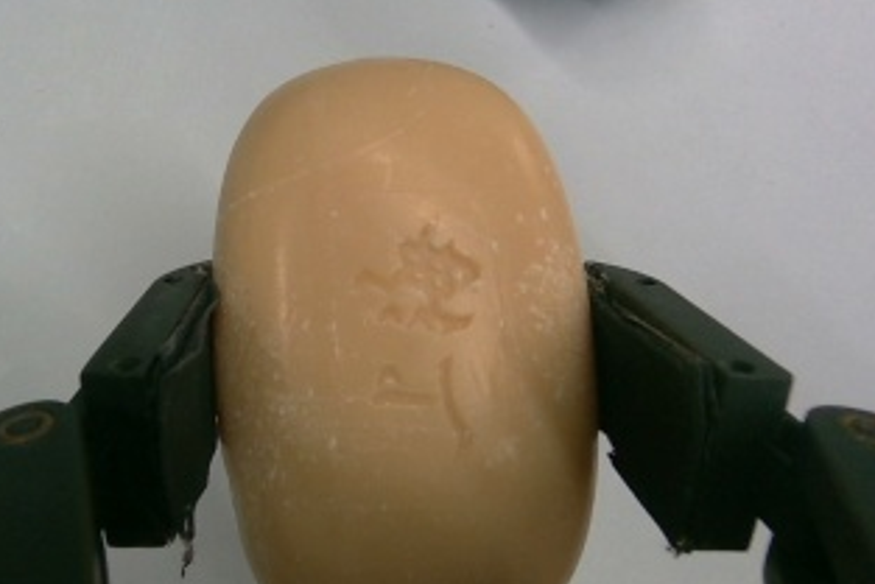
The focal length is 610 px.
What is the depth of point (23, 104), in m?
0.20
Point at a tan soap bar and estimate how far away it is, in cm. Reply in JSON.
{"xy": [403, 331], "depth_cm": 7.7}
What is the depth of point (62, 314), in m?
0.19
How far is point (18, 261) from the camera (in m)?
0.19
